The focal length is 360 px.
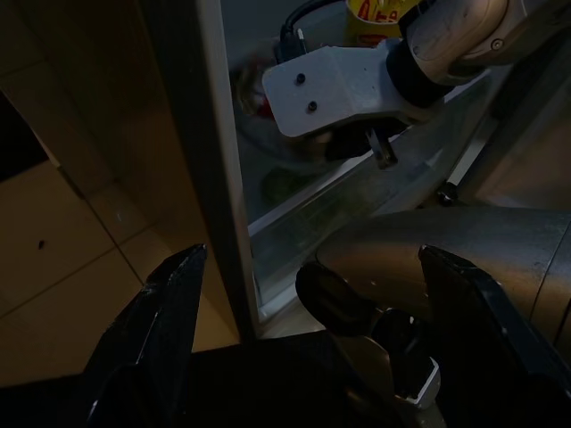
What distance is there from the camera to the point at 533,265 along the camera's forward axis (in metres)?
0.205

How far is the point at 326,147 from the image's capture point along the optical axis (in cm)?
25.2

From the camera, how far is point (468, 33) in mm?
189

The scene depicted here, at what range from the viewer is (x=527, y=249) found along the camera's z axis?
21.1 cm

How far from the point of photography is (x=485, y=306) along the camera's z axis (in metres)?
0.077

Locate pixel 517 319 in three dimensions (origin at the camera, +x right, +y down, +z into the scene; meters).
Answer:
(0.048, 0.022, 0.073)

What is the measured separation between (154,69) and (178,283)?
0.387 ft

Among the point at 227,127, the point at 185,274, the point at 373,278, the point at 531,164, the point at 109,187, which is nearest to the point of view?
the point at 185,274

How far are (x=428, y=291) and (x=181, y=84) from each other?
13.8 centimetres

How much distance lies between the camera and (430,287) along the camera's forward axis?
107mm

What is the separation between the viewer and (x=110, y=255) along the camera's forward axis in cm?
78.3

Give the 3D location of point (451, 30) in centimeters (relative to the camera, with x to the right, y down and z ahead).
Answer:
(9.1, -10.3, 19.4)

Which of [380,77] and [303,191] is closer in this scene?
[380,77]

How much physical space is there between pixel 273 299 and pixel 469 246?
1.330 feet

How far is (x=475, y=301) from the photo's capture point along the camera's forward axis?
0.264ft

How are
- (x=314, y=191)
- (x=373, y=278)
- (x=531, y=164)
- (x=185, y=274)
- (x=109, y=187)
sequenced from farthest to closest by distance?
(x=109, y=187)
(x=531, y=164)
(x=314, y=191)
(x=373, y=278)
(x=185, y=274)

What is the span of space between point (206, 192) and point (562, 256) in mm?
212

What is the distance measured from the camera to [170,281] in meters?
0.084

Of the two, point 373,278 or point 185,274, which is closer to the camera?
point 185,274

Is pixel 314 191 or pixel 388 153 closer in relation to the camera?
pixel 388 153

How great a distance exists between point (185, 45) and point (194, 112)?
0.117 ft

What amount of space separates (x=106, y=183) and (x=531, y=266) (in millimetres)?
855

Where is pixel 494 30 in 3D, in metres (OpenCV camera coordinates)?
(0.109, -0.097, 0.184)
